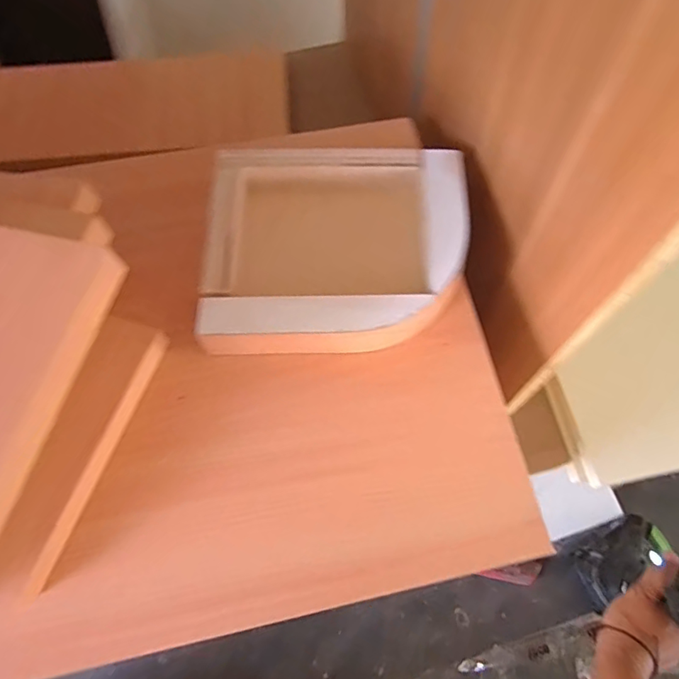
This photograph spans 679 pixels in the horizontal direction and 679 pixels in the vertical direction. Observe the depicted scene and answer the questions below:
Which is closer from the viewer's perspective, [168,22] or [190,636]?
[190,636]

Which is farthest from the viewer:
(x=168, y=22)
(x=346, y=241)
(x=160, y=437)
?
(x=168, y=22)

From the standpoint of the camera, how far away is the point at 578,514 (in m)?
0.626

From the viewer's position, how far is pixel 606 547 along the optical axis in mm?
575

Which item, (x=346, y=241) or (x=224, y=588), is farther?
(x=346, y=241)

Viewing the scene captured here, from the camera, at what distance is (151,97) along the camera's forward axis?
648 millimetres

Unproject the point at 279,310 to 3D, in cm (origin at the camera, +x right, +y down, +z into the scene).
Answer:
(-3.7, -1.8, 31.6)

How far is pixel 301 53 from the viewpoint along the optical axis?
0.681 metres

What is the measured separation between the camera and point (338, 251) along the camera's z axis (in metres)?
0.374

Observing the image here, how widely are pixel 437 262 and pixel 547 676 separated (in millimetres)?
773

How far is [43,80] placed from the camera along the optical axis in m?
0.616

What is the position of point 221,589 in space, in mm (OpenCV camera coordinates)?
(-66, 142, 281)

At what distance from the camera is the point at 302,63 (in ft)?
2.229

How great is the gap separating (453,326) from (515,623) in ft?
1.578

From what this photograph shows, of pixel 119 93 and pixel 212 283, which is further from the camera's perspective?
pixel 119 93

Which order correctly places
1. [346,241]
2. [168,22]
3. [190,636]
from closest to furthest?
[190,636] < [346,241] < [168,22]

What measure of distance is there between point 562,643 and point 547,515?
30.4 cm

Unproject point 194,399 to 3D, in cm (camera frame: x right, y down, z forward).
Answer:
(-9.3, 3.9, 32.6)

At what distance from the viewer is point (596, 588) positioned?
550mm

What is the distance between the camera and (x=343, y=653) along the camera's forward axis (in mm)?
595

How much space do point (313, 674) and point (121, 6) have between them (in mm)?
1015

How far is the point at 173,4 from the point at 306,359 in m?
0.812

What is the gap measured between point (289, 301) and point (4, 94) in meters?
0.535
